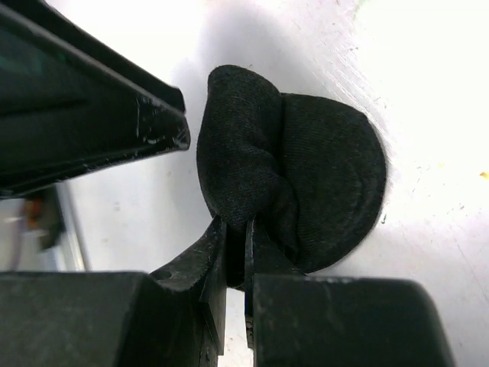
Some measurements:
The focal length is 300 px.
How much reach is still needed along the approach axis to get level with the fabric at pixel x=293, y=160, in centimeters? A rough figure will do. It's 2 centimeters.
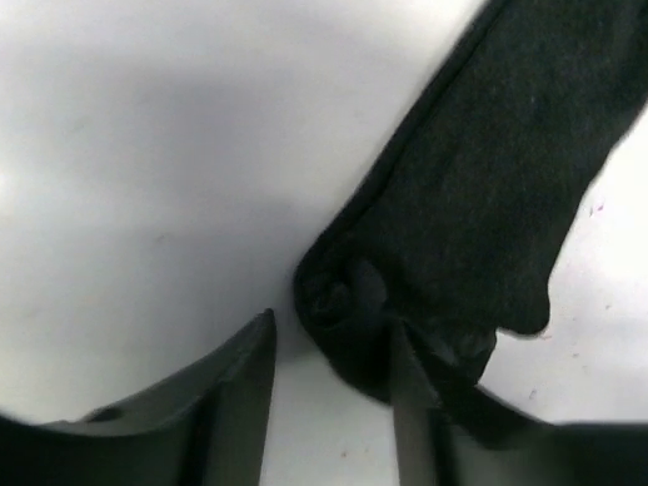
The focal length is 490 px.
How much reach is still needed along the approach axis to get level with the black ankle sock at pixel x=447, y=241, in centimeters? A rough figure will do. It's 4 centimeters.
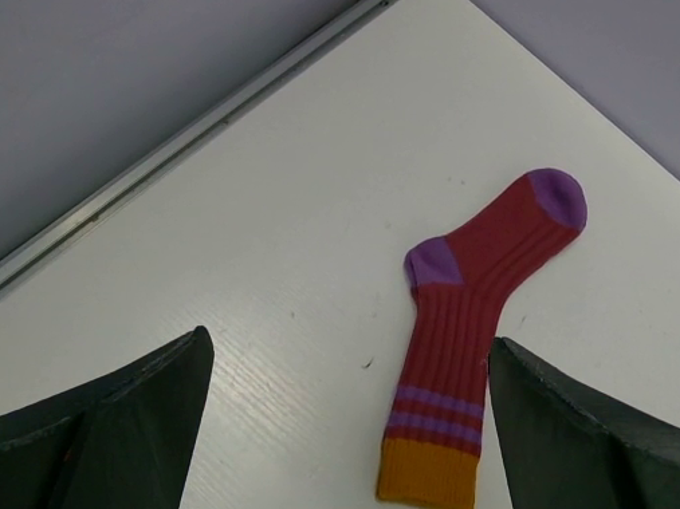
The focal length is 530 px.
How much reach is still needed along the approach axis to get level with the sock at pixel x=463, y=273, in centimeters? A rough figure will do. It's 21 centimeters.
